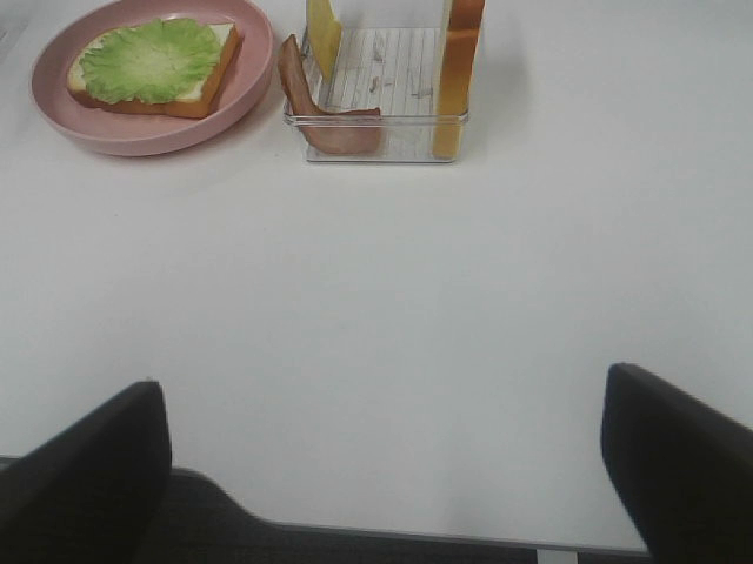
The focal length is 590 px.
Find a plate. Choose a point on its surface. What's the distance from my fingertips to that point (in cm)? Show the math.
Where the fingertips would meet: at (377, 413), depth ≈ 12.0 cm
Plate: at (98, 129), depth ≈ 47.8 cm
Forward = object depth − fingertip depth = 47.8 − 12.0 = 35.8 cm
Right of the fingertips ≈ -22.5 cm
Down from the fingertips ≈ -13.7 cm
Total distance = √(forward² + right² + down²) = √(35.8² + (-22.5)² + (-13.7)²) = 44.4 cm
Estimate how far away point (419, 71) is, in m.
0.51
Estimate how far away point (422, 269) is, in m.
0.39
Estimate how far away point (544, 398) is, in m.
0.34
